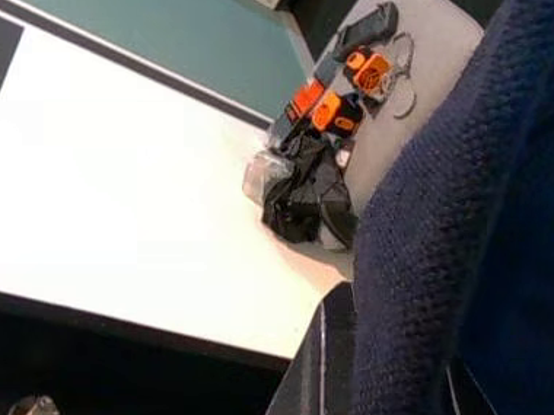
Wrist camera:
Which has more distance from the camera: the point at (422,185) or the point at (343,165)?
The point at (343,165)
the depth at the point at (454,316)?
Approx. 5.8 centimetres
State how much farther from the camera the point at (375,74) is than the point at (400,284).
Approx. 113.8 centimetres
